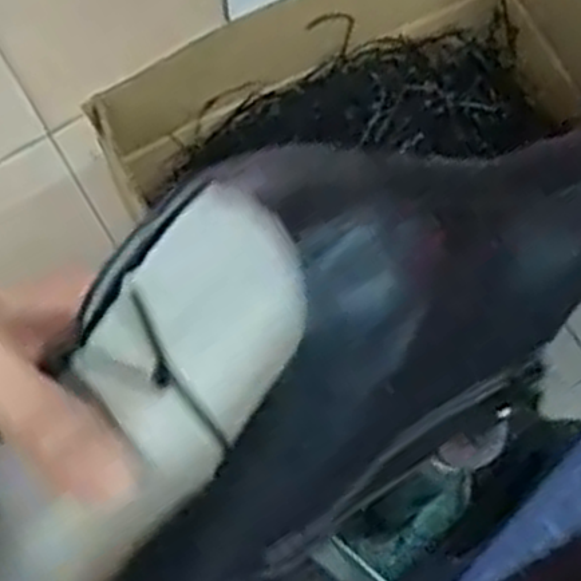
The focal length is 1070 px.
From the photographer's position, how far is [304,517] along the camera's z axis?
27.9 centimetres

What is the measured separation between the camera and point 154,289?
0.269 m

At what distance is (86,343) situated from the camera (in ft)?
0.945

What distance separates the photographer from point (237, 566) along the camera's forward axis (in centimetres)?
28.1

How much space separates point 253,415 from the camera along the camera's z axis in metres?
0.242

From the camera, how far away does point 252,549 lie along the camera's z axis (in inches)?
11.00

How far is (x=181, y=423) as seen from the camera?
0.273 meters

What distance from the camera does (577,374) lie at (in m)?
1.243

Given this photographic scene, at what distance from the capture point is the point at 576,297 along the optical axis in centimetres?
32.0
